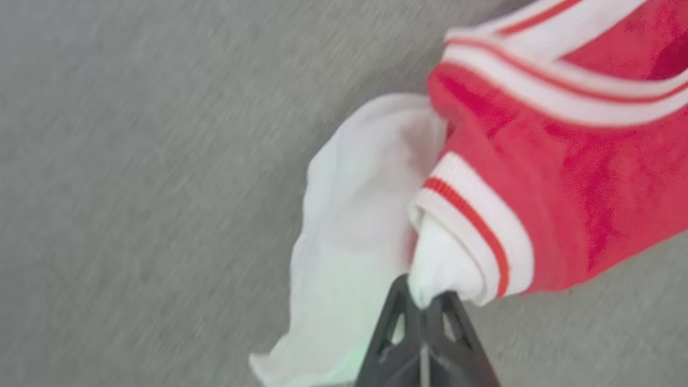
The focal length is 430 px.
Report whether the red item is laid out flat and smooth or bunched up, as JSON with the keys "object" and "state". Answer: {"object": "red garment", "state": "bunched up"}
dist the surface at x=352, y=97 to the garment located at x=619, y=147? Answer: 13cm
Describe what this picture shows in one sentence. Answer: A dark gripper is at a piece of white fabric beside a red garment with striped white trim, all on a plain grey surface.
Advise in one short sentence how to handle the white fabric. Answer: Keep a gentle but secure pinch on it and lift slowly so the thin cloth doesn't snag or tear.
